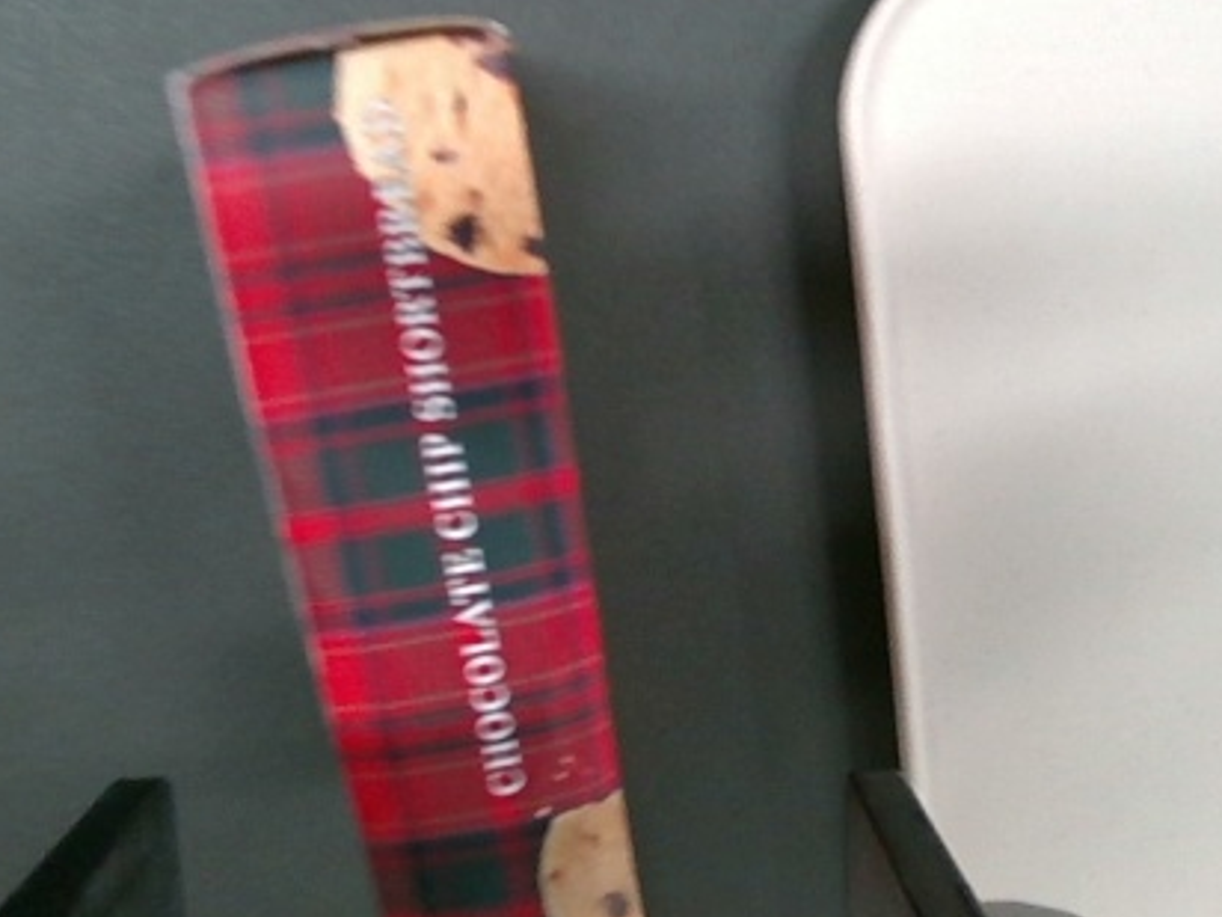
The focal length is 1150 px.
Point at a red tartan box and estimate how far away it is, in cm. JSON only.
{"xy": [431, 574], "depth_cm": 14.9}
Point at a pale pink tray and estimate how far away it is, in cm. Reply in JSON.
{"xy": [1199, 425], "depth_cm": 25.2}
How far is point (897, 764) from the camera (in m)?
0.266
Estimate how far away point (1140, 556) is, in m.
0.257
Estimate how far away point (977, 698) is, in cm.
26.0
